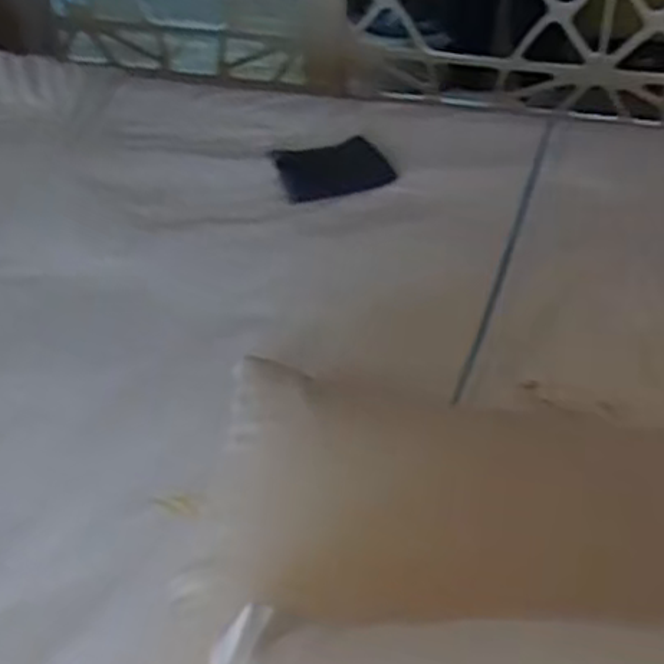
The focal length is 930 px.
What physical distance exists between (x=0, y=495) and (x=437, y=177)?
2.278ft

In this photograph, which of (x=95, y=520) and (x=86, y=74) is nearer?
(x=95, y=520)

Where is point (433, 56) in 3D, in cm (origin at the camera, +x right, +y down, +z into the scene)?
(25.0, -67.9, 226.4)

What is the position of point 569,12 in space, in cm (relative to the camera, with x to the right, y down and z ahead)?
(56.8, -76.4, 218.0)

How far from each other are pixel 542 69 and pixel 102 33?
1.098m

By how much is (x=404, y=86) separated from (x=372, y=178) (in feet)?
3.991

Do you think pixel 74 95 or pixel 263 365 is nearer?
pixel 263 365

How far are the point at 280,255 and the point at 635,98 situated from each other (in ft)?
5.063

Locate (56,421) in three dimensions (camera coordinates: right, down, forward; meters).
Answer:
(-0.266, 0.087, 0.910)

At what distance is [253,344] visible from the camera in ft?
3.258

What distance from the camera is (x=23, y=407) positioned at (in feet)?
3.040

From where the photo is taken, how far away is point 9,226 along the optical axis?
112.0 cm

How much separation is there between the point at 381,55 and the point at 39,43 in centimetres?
83.6

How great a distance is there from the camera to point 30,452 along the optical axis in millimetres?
886

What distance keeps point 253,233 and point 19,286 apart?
0.941 ft

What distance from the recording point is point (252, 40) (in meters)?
2.181

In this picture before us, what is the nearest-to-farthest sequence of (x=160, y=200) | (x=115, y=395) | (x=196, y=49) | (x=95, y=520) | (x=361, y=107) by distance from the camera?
(x=95, y=520) < (x=115, y=395) < (x=160, y=200) < (x=361, y=107) < (x=196, y=49)

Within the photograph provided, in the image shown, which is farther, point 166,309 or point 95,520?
point 166,309

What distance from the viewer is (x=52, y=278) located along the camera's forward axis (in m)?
1.063

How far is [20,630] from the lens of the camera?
2.451 ft

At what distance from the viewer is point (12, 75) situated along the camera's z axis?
1460 millimetres

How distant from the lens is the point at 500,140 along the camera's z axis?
1.349 m

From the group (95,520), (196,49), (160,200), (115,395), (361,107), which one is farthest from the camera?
(196,49)
